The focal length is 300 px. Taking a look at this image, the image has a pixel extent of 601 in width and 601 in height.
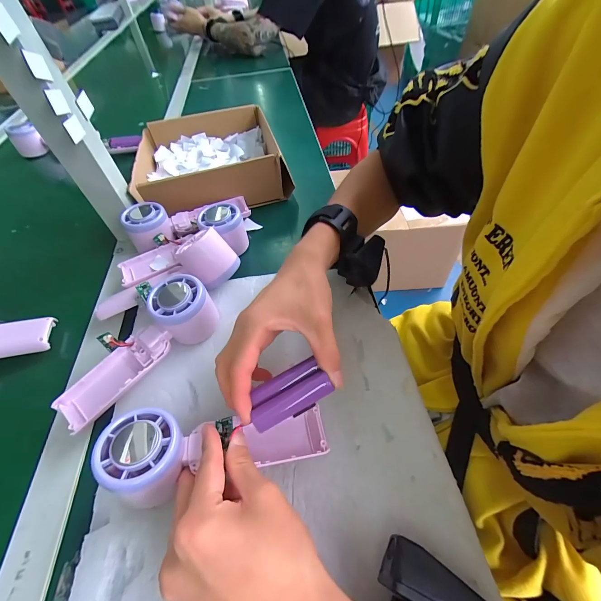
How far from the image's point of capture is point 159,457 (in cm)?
20.8

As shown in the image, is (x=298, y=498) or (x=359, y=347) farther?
(x=359, y=347)

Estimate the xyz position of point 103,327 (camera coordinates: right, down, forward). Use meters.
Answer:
(-0.222, 0.031, 0.338)

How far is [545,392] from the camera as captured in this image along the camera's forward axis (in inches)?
9.83

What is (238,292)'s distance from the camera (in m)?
0.35

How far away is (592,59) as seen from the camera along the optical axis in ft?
0.58

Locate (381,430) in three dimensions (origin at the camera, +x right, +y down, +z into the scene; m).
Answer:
(0.069, 0.110, 0.256)

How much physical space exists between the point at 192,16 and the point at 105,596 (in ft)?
4.47

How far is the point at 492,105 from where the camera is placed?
0.752ft

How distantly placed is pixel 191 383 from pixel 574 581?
1.330ft

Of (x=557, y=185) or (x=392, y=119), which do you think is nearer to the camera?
(x=557, y=185)

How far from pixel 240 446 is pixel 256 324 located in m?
0.09

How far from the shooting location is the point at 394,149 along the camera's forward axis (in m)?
0.31

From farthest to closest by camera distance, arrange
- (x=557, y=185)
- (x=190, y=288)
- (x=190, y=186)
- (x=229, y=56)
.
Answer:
(x=229, y=56) → (x=190, y=186) → (x=190, y=288) → (x=557, y=185)

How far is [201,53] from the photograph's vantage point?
1089 mm

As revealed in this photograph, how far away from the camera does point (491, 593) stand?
0.19 metres

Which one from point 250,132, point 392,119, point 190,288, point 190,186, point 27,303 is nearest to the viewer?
point 190,288

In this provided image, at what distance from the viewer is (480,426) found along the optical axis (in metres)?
0.34

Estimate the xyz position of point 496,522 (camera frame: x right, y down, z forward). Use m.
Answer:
(0.214, 0.243, 0.329)

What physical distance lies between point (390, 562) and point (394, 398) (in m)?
0.12

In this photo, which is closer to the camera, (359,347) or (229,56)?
(359,347)

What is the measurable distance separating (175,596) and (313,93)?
133.4 cm

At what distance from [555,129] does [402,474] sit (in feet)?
0.87
